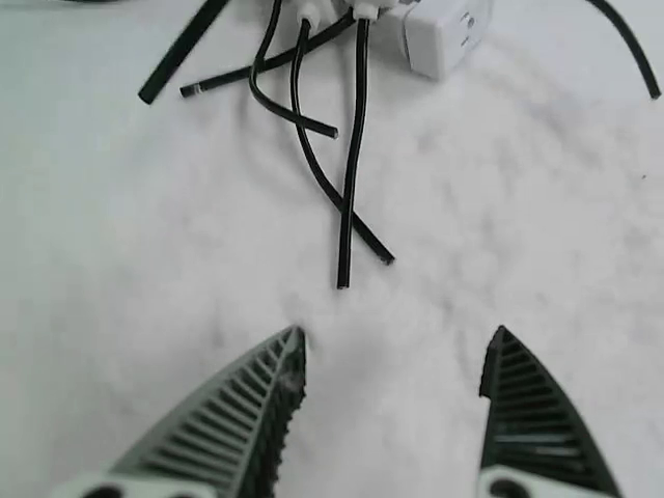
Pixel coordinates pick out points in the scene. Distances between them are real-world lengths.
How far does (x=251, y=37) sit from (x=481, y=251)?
0.148 metres

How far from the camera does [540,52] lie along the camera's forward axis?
0.715 ft

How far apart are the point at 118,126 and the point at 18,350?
0.101 metres

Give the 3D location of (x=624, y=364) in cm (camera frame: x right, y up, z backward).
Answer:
(10.3, -4.1, -16.2)

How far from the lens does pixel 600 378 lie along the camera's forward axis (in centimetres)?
16.0

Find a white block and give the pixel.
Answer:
(446,32)

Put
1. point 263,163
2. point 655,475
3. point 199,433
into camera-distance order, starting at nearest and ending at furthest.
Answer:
point 199,433, point 655,475, point 263,163

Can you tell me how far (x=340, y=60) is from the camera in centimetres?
22.1

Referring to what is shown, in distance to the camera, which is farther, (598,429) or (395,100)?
(395,100)

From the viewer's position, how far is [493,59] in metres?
0.218

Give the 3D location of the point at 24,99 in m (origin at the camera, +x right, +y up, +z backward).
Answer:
(-0.142, 0.069, -0.224)

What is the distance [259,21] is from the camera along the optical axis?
9.02 inches

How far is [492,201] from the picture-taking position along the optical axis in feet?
0.625

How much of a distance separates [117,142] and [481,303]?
0.545 ft

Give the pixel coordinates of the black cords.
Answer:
(354, 156)

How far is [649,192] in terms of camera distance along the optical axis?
0.614 feet

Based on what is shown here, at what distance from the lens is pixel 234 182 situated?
0.195m

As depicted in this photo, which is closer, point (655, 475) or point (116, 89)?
point (655, 475)

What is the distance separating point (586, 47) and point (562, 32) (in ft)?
0.042
